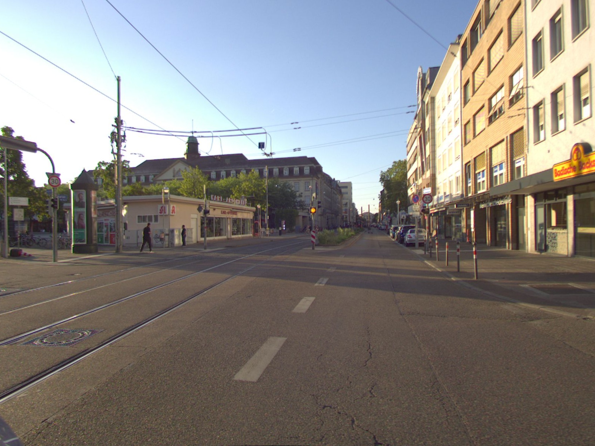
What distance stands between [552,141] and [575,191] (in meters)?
2.73

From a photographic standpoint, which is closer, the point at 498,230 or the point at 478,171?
the point at 498,230

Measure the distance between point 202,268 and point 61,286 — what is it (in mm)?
5462

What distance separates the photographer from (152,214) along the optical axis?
29361 millimetres

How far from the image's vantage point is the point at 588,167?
10463 millimetres

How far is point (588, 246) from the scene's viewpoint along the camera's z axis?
14531 millimetres

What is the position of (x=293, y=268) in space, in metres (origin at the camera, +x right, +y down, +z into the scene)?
(-0.16, 1.68, 14.15)

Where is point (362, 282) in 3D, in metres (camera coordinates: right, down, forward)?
(1.78, 1.60, 10.38)

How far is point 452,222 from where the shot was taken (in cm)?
4014

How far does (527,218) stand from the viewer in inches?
748

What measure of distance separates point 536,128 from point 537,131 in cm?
13

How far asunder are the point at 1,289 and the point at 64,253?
19033 mm

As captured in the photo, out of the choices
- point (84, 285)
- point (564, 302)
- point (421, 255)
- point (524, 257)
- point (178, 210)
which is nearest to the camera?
point (564, 302)

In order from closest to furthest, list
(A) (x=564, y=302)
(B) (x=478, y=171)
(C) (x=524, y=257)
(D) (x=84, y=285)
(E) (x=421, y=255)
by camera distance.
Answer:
1. (A) (x=564, y=302)
2. (D) (x=84, y=285)
3. (C) (x=524, y=257)
4. (E) (x=421, y=255)
5. (B) (x=478, y=171)

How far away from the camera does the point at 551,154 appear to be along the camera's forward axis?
16237 mm

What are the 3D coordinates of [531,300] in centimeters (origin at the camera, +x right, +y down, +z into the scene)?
(483, 155, 799)

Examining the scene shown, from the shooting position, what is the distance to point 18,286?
985 centimetres

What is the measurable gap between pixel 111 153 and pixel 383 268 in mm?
18288

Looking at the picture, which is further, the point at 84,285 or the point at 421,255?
the point at 421,255

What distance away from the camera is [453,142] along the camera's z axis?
3520 centimetres

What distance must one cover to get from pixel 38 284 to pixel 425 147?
47147 mm

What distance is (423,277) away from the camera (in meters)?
11.9

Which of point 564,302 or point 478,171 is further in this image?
point 478,171
